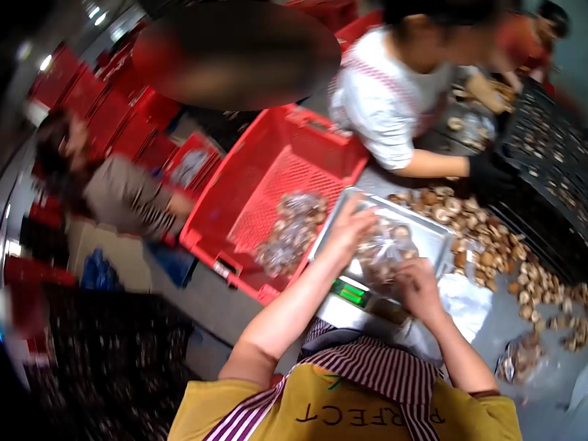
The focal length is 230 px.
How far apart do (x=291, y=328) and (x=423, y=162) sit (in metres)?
0.486

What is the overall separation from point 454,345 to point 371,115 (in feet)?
1.601

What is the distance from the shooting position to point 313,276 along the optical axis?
0.401 metres

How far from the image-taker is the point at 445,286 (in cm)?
49.7

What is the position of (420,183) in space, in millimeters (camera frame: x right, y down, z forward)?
(406, -122, 644)

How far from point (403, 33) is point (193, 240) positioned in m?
0.803

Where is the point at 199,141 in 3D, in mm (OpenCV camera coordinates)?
(-820, -656, 1711)

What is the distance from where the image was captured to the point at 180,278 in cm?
176.4

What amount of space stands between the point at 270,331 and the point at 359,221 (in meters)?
0.269

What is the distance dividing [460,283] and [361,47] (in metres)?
0.654

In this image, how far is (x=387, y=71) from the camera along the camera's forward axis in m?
0.336

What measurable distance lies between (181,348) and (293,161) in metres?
1.602

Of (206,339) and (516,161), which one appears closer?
(516,161)

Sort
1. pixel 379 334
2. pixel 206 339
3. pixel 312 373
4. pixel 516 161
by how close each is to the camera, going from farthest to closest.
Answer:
pixel 206 339 → pixel 379 334 → pixel 516 161 → pixel 312 373

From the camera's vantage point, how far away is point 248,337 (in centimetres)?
35.7

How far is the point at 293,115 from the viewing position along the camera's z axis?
754 mm

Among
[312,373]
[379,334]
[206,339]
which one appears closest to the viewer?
[312,373]

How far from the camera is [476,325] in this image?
1.525ft

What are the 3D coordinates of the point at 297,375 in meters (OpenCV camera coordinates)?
(-0.002, 0.215, 0.262)

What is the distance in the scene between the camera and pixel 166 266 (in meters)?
1.814

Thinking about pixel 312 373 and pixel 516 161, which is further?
pixel 516 161

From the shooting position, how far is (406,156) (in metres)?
0.509
